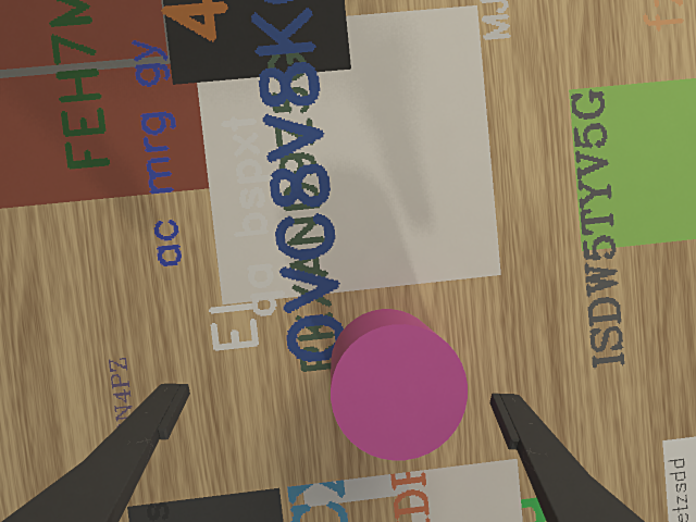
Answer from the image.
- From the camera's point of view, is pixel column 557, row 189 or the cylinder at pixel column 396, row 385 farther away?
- pixel column 557, row 189
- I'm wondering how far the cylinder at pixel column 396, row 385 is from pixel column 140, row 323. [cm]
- about 9.6 centimeters
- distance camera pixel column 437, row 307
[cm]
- about 15.6 centimeters
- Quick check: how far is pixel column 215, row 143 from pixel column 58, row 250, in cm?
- about 7.0 centimeters
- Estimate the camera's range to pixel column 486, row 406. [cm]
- about 15.8 centimeters
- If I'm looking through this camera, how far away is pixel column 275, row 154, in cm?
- about 15.2 centimeters
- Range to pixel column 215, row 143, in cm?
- about 15.1 centimeters
